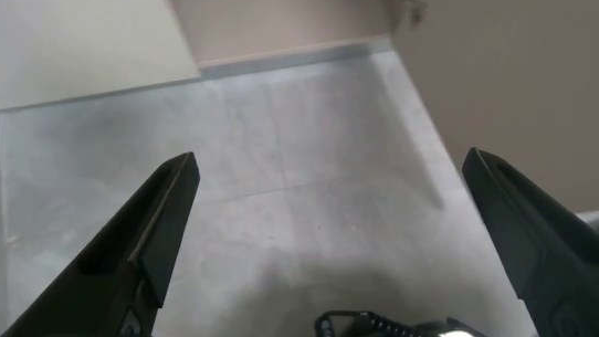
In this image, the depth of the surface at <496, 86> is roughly 46.9 cm.
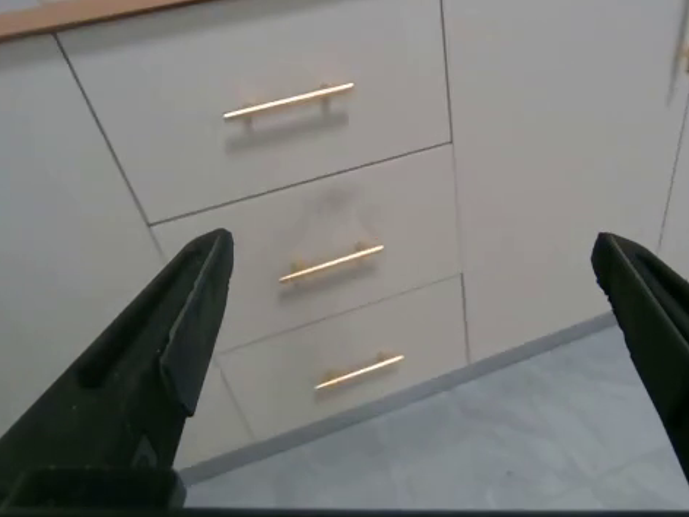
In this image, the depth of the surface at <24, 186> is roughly 55.4 cm.
